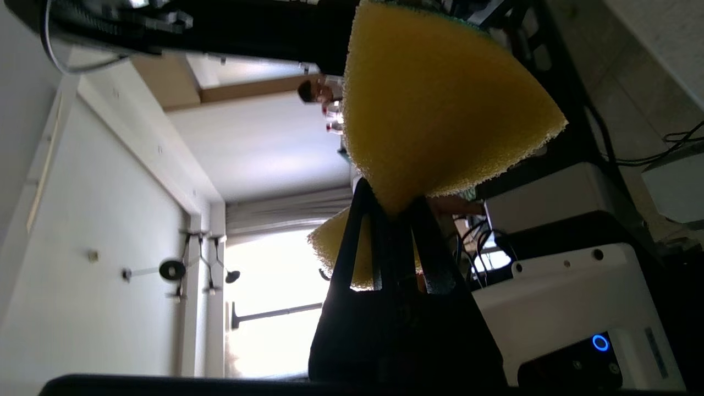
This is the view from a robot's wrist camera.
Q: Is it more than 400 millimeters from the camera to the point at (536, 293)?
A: No.
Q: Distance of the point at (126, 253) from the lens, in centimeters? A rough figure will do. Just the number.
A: 289
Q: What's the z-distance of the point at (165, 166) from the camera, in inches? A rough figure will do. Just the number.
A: 139
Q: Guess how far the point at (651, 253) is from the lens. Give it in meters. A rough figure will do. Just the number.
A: 0.34
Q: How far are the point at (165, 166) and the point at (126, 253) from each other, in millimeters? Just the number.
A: 1001
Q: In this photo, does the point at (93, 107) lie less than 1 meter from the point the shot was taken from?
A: No.
